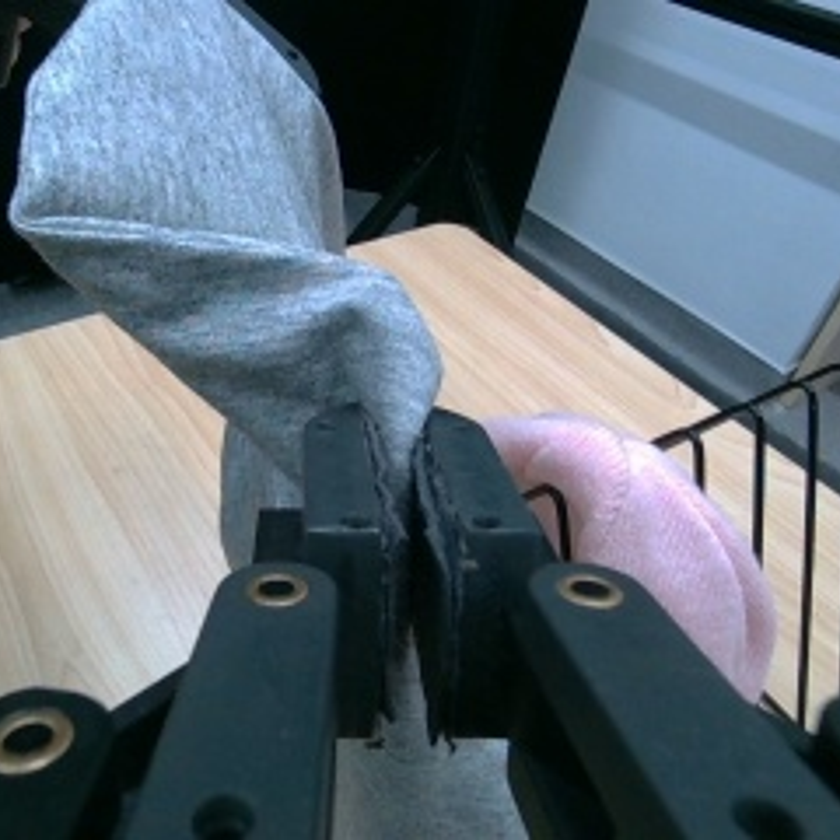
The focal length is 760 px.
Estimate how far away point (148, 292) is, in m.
0.106
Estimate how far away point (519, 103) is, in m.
1.492
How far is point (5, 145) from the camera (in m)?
1.365
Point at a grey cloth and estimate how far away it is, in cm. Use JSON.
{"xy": [180, 183], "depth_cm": 11.0}
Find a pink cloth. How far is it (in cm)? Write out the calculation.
Location: (649, 530)
Edge pixels: (511, 416), (776, 633)
Size in pixels = sqrt((776 - 511)^2 + (633 - 416)^2) = 343 px
Physical size: about 10.8 cm
Depth = focal length * physical size / size in pixels = 760 * 10.8 / 343 = 23.9 cm
